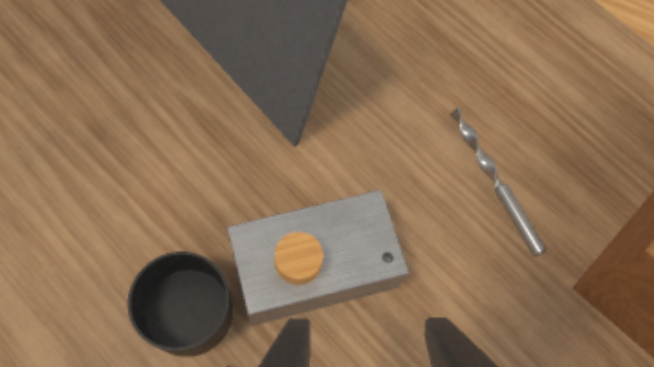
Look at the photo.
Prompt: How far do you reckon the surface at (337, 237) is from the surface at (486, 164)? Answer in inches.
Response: 4

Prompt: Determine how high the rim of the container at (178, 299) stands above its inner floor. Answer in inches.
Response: 1

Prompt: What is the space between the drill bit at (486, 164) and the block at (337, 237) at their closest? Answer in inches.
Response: 3

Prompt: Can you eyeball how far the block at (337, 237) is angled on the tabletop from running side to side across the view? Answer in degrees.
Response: 16

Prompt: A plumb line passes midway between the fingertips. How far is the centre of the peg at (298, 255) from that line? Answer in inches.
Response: 2

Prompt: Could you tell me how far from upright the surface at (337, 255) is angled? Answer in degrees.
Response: 90

